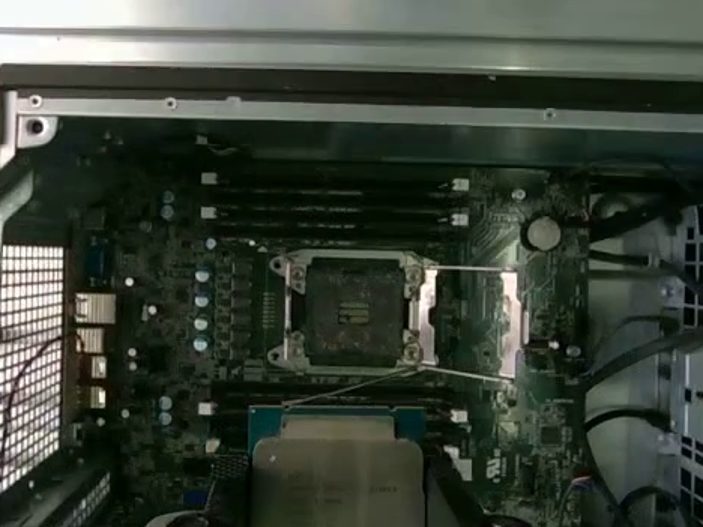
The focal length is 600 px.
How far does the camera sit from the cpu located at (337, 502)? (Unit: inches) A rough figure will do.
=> 6 in
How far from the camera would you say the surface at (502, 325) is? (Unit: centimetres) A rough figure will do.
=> 37 cm
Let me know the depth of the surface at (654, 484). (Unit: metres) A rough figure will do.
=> 0.40 m
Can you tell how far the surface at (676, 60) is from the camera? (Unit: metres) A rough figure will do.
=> 0.40 m
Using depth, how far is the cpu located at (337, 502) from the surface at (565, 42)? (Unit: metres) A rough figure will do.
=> 0.35 m
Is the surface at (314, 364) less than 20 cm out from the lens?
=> nope
